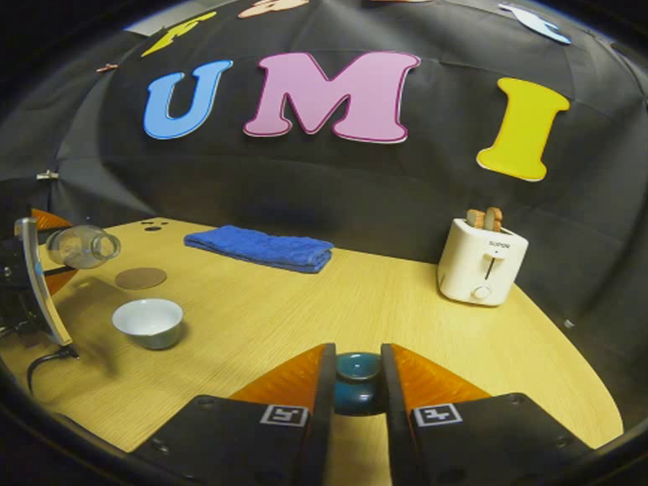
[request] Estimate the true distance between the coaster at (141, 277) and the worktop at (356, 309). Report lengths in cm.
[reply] Approx. 39.0 cm.
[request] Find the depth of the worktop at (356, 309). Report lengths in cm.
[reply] Approx. 40.0 cm.
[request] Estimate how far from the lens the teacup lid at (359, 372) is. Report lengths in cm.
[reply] Approx. 12.0 cm.
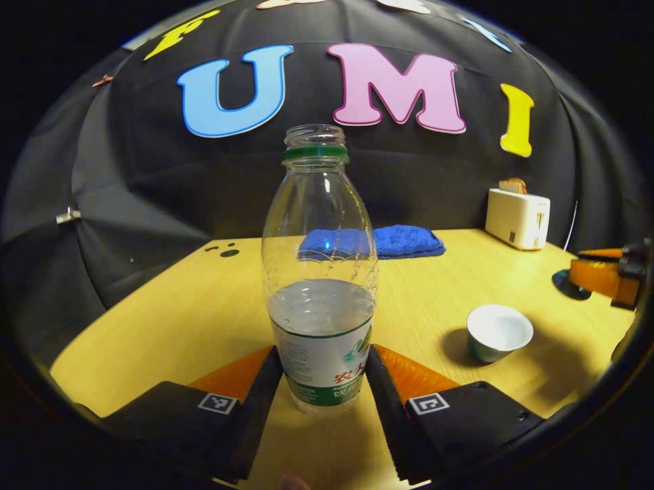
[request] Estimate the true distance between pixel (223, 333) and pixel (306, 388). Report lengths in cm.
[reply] Approx. 19.8 cm.
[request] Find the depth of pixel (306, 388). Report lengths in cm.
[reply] Approx. 10.4 cm.
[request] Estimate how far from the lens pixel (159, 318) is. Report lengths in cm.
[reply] Approx. 26.4 cm.
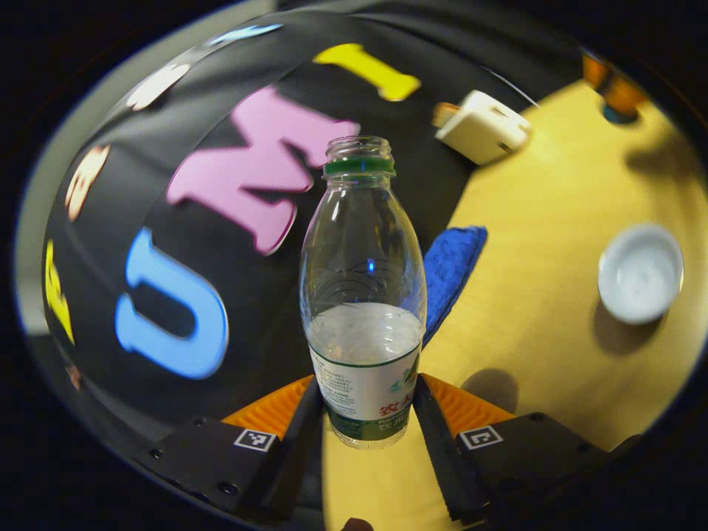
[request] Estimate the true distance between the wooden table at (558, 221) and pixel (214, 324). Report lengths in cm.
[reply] Approx. 62.6 cm.
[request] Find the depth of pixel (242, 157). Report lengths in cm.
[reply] Approx. 39.7 cm.
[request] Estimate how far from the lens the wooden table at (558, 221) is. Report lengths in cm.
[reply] Approx. 23.2 cm.
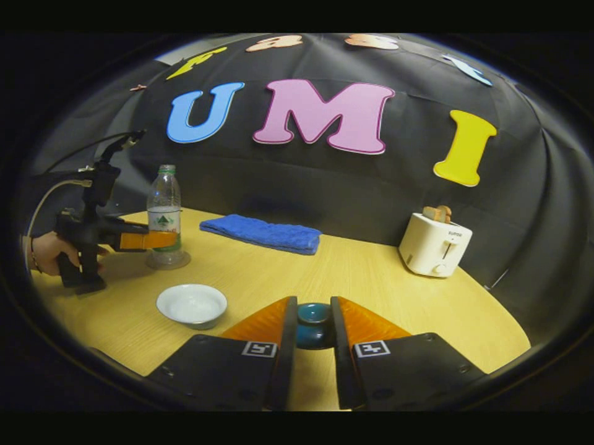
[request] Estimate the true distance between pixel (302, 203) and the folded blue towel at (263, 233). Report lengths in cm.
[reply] Approx. 17.3 cm.
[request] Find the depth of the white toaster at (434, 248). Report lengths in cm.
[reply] Approx. 36.6 cm.
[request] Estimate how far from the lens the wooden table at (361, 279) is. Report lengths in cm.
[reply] Approx. 37.9 cm.
